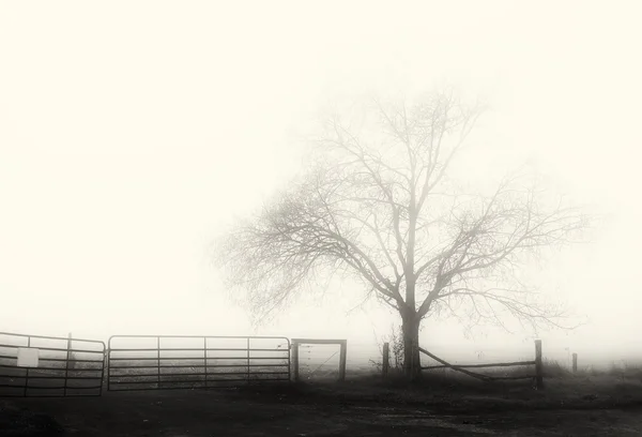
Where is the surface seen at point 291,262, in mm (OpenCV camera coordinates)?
(-1048, 1581, 21453)

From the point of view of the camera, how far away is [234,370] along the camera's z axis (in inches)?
1278

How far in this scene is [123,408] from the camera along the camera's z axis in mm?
14641

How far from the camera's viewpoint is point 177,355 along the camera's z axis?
187 ft

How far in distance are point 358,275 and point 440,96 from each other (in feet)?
24.0

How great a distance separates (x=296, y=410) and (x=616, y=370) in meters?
19.0

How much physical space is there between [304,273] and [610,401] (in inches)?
418

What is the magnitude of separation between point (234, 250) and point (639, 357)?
50.6 metres

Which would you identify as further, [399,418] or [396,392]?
[396,392]

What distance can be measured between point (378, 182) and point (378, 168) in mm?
1011

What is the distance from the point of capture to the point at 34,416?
39.1ft

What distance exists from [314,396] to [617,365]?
75.4 feet

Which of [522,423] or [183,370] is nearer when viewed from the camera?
[522,423]

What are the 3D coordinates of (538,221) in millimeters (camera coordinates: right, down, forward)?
(7606, 93, 21047)

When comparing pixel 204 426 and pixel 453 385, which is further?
pixel 453 385

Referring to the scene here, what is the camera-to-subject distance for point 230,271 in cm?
2155

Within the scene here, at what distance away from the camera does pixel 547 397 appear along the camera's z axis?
18.8m

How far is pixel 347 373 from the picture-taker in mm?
26531

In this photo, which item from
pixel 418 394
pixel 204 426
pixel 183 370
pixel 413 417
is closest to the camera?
pixel 204 426

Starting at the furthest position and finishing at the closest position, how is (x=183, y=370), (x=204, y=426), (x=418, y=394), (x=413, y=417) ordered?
(x=183, y=370), (x=418, y=394), (x=413, y=417), (x=204, y=426)

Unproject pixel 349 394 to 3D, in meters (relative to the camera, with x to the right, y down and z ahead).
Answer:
(0.89, 5.51, 18.88)

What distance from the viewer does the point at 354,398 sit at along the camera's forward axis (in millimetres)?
18328

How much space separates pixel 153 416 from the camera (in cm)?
1400
